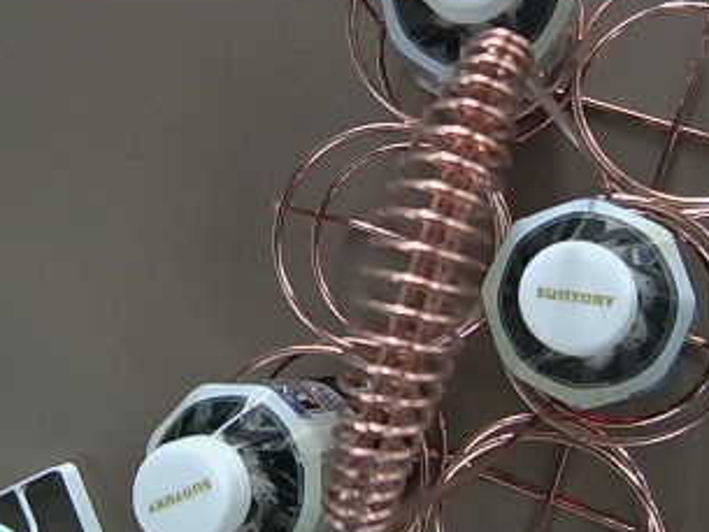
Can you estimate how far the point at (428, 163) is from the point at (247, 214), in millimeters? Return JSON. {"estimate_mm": 214}
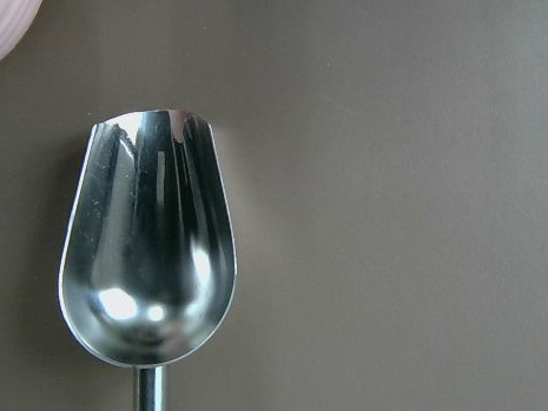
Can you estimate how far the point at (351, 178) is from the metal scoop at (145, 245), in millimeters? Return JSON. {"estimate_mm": 130}
